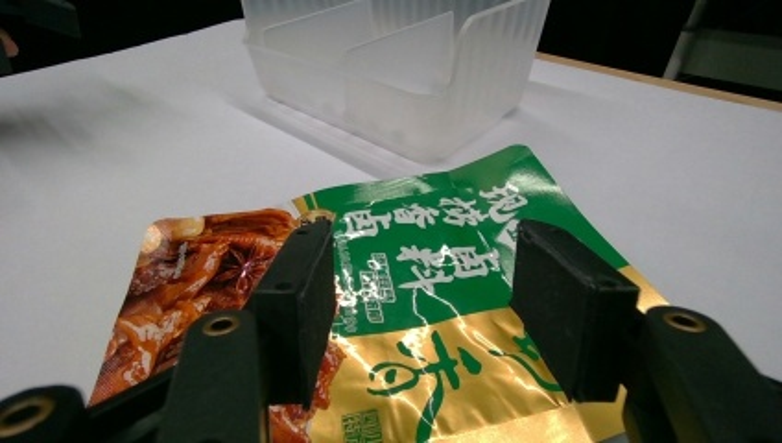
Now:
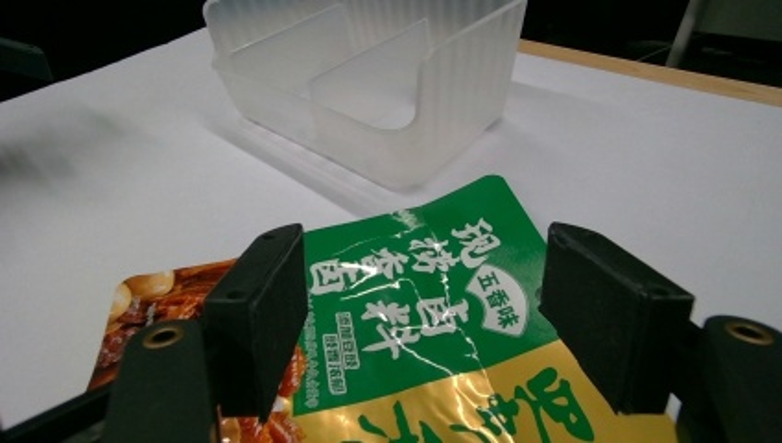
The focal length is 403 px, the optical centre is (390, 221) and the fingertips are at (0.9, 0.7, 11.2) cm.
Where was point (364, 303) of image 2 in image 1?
[398, 246]
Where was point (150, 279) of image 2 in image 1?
[180, 223]
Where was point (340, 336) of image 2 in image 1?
[376, 274]
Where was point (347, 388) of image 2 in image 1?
[384, 318]
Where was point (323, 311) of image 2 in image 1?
[359, 251]
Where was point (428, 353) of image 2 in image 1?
[461, 292]
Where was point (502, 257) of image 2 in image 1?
[529, 214]
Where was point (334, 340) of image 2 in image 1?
[371, 277]
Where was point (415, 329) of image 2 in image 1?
[448, 271]
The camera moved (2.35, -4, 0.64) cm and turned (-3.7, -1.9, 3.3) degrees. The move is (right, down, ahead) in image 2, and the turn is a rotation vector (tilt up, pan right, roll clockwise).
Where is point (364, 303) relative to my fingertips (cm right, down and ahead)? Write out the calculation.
Same point in image 1: (398, 246)
Lens distortion: small
With the camera's turn undone = (398, 246) rotated by (3.7, 1.9, -3.3) degrees = (412, 219)
Parallax in y = 219 - 303 = -84 px
Pixels from centre = 219 - 221 = -2 px
Depth = (focal length * move down - pixels from centre * move ahead) / parallax = (403 * (-4) - (-2) * 0.64) / (-84) = (-1612 - (-1.28)) / (-84) = -1610.72 / (-84) = 19.2 cm
Right of the camera = (x - centre x) * depth / focal length = (364 - 390) * 19.2 / 403 = -1.2 cm
Down from the camera = (y - centre y) * depth / focal length = (303 - 221) * 19.2 / 403 = 3.9 cm
Offset = (right, down, depth) - fingertips = (-1.2, 3.9, 19.2) - (0.9, 0.7, 11.2) = (-2.1, 3.2, 8.0) cm
Between the fingers? no
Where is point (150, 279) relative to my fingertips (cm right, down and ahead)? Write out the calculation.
Same point in image 1: (180, 223)
Lens distortion: small
With the camera's turn undone = (180, 223) rotated by (3.7, 1.9, -3.3) degrees = (196, 209)
Parallax in y = 209 - 279 = -70 px
Pixels from centre = 209 - 221 = -12 px
Depth = (focal length * move down - pixels from centre * move ahead) / parallax = (403 * (-4) - (-12) * 0.64) / (-70) = (-1612 - (-7.68)) / (-70) = -1604.32 / (-70) = 22.9 cm
Right of the camera: about -13.8 cm
Down from the camera: about 3.4 cm
Offset = (right, down, depth) - fingertips = (-13.8, 3.4, 22.9) - (0.9, 0.7, 11.2) = (-14.7, 2.7, 11.7) cm
Between the fingers? no
